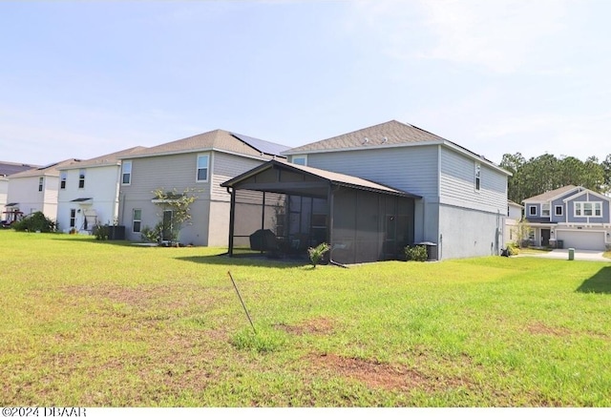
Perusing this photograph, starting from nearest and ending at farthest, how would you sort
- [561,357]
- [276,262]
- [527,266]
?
[561,357] → [276,262] → [527,266]

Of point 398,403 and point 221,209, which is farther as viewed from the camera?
point 221,209

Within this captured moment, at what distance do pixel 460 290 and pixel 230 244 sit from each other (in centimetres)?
951

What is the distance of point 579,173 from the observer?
5662 cm

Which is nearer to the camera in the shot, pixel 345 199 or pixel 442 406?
pixel 442 406

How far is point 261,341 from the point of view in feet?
15.4

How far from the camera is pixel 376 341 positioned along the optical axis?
4.91 meters

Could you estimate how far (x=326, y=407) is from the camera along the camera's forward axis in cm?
318

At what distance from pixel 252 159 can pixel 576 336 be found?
20049 millimetres

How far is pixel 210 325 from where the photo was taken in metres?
5.52

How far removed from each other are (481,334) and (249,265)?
875 cm

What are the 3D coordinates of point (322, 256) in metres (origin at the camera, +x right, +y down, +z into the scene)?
(0.55, 1.56, 13.35)

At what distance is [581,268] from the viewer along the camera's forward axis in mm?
15945

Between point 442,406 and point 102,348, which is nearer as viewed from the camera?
point 442,406

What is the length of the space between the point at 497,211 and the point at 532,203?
2284cm

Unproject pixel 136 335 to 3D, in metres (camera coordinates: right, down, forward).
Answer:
(-2.09, 1.57, 5.07)

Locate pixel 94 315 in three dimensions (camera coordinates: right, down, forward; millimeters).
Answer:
(-3088, 1569, 6004)

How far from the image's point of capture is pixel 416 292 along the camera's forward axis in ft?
28.0

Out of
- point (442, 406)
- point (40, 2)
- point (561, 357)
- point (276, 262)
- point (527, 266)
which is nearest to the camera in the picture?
point (442, 406)

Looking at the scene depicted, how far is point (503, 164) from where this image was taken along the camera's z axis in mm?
65812

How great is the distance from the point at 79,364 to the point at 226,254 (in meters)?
12.3

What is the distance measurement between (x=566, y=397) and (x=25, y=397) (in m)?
4.43

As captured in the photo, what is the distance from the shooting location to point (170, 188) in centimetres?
2367
